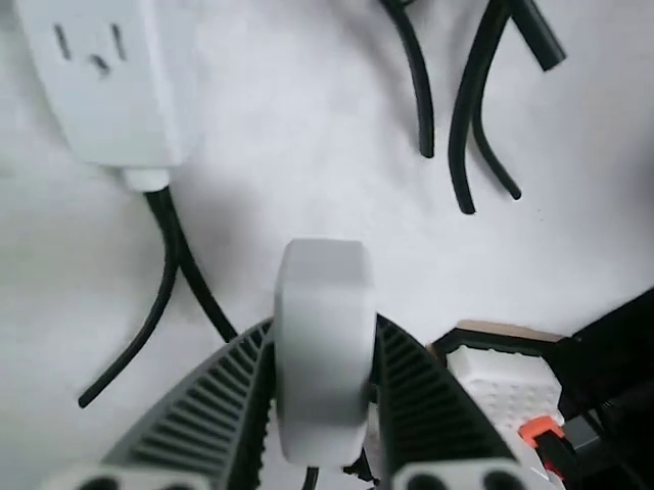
i need the depth for the white connector seen at column 319, row 277
Report lengths in m. Tell me briefly.
Answer:
Looks like 0.101 metres.
Quick one: depth of the spot at pixel column 478, row 299 in m? Tell me briefly.
Answer:
Somewhere near 0.195 metres.
What's the distance to the spot at pixel column 513, row 472 from the camera position in m? Tell me briefly.
Answer:
Maybe 0.073 metres.
What depth does the camera see the spot at pixel column 180, row 297 at in m? Answer in a sentence.
Answer:
The depth is 0.174 metres.
Distance of the spot at pixel column 239, row 36 from the lens in m? Answer in a sentence.
Answer:
It's 0.121 metres away.
What is the distance between the spot at pixel column 180, row 297 and the white connector seen at column 319, row 277, measured point to point in m? Tell me briefly.
Answer:
Around 0.091 metres, point to point.
Compare the depth of the spot at pixel column 333, row 295 and the spot at pixel column 550, row 347; which is closer to the camera? Answer in a sentence.
Answer:
The spot at pixel column 333, row 295 is closest.
How far off is the spot at pixel column 308, row 251 from whoever took this picture in m? Tell me briefly.
Answer:
Depth: 0.111 metres.
